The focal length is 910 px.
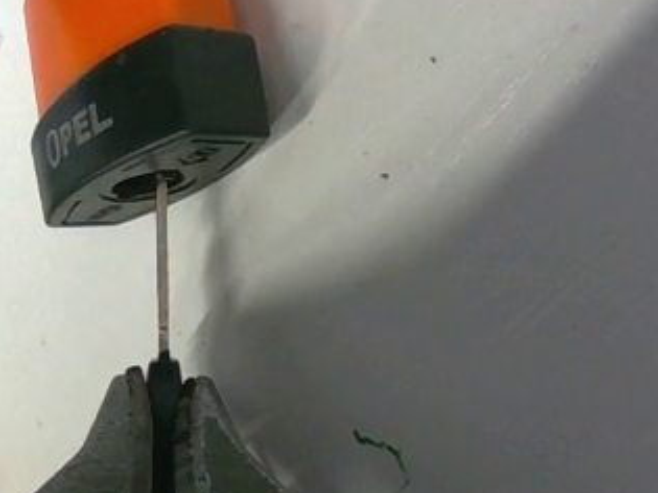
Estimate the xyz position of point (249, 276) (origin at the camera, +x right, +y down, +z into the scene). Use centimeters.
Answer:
(-1.3, 0.5, 14.5)

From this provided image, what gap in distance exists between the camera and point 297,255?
0.452 feet

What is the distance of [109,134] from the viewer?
0.125 meters

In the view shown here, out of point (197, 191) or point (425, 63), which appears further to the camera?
point (197, 191)

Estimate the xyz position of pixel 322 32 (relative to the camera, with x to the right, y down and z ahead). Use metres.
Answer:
(-0.001, -0.030, 0.131)

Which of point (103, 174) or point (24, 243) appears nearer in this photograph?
point (103, 174)

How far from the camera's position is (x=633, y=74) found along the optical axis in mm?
103

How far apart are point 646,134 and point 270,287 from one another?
6.0cm

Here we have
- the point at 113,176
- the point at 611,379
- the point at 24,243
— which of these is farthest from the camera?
the point at 24,243

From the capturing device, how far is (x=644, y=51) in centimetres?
10.2

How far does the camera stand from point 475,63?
4.54 inches

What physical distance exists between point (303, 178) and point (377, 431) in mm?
38

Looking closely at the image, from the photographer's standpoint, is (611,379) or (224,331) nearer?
(611,379)

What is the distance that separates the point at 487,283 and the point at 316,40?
4.3 cm

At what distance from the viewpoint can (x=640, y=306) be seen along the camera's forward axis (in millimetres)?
105

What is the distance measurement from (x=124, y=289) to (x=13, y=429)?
0.061 meters

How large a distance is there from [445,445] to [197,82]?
2.33 inches

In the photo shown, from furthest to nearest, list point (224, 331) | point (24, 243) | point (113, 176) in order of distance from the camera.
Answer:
point (24, 243) > point (224, 331) > point (113, 176)

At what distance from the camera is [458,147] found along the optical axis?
118 mm

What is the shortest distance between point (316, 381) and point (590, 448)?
0.042 m

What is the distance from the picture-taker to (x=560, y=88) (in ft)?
0.357

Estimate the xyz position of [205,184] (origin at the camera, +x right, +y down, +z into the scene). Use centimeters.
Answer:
(-2.0, -1.0, 14.4)

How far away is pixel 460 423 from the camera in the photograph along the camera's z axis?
4.79 inches
